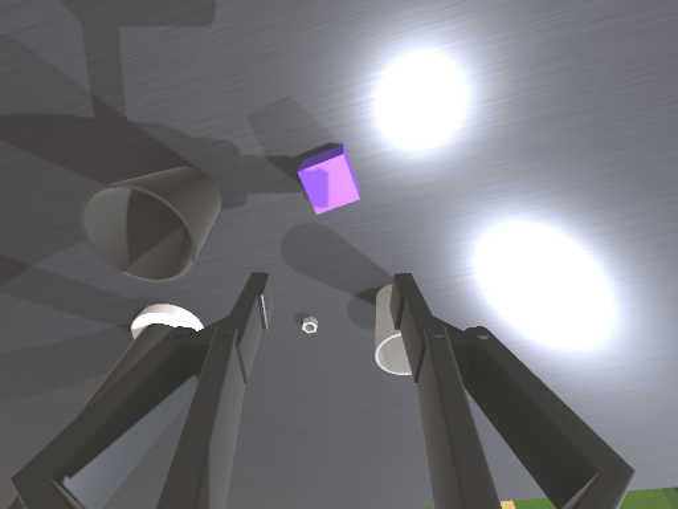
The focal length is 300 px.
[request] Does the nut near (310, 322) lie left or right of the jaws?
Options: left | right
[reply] left
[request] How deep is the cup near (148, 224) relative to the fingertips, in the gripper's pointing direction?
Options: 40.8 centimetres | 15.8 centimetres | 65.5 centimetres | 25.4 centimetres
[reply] 15.8 centimetres
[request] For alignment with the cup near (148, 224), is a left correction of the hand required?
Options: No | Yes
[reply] Yes
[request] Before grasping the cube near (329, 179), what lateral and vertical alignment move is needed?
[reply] Left by 0.3 centimetres and up by 0.4 centimetres
